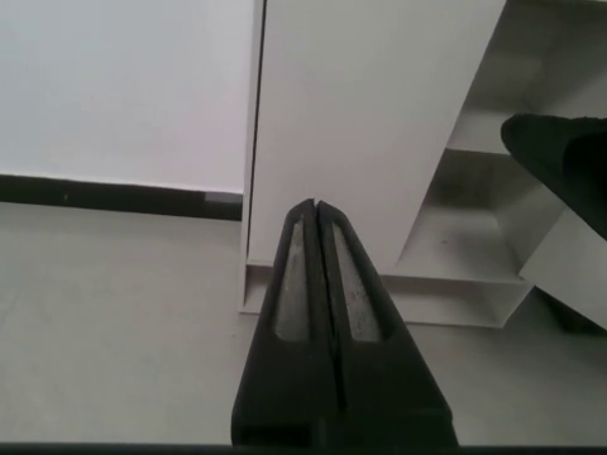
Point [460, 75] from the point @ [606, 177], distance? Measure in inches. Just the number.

8.0

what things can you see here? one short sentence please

a white cabinet with shelves, a white wall with a dark strip along its base, a pale floor and dark gripper parts.

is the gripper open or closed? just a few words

it looks closed

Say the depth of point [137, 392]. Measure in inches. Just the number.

25.6

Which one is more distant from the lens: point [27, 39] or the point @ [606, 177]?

point [27, 39]

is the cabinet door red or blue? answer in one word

white

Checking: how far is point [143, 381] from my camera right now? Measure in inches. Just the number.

26.1

